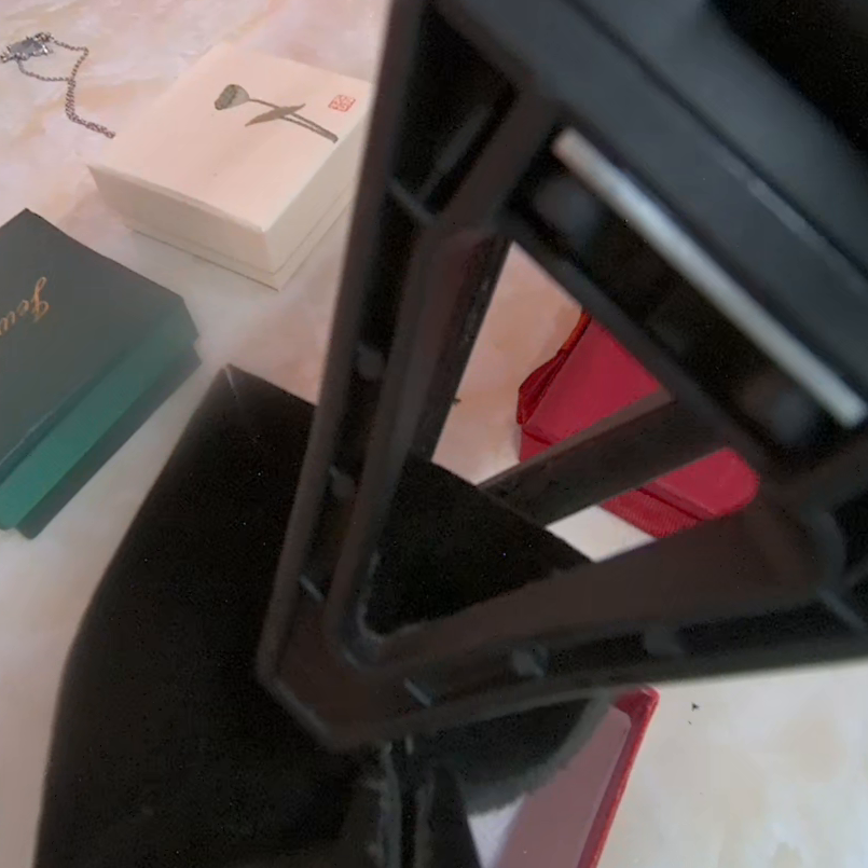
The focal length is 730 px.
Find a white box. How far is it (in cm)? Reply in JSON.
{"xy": [229, 173], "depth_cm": 27.5}
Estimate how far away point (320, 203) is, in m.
0.287
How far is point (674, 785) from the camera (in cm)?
18.3
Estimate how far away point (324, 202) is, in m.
0.288
